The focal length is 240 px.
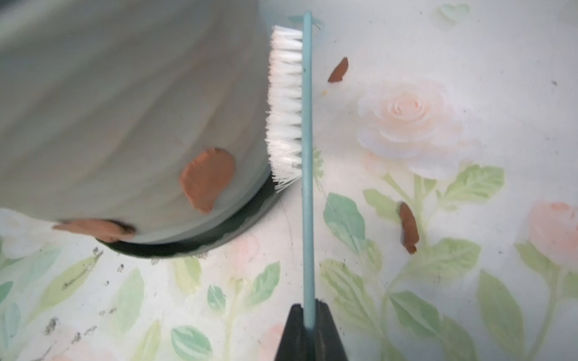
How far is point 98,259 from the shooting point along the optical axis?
0.754 ft

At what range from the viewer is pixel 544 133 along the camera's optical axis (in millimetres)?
204

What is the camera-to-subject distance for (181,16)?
0.093 m

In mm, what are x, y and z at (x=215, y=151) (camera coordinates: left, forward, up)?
(41, 139, 16)

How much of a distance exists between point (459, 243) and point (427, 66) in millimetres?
182

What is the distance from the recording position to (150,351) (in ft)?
0.627

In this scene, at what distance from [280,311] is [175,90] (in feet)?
0.516

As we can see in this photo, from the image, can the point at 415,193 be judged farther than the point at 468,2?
No

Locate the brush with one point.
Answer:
(307, 213)

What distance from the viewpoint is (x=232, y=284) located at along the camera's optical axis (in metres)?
0.199

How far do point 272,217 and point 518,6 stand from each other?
0.374m

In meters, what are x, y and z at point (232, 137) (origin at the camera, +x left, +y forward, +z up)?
(0.033, 0.144, 0.024)

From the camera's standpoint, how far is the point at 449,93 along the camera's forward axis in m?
0.237

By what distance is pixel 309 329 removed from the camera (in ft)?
0.257

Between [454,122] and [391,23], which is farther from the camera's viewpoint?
[391,23]

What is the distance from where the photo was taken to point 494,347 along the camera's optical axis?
6.02 inches

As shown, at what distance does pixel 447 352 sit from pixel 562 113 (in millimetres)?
228

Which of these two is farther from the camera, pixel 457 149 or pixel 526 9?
pixel 526 9
